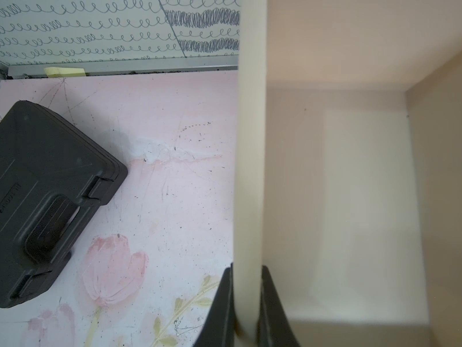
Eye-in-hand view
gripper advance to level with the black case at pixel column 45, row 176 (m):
0.185
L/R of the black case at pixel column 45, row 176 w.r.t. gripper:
left
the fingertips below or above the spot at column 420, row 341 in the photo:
above
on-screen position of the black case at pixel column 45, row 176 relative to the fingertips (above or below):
above
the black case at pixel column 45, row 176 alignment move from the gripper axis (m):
left: 0.290; down: 0.049
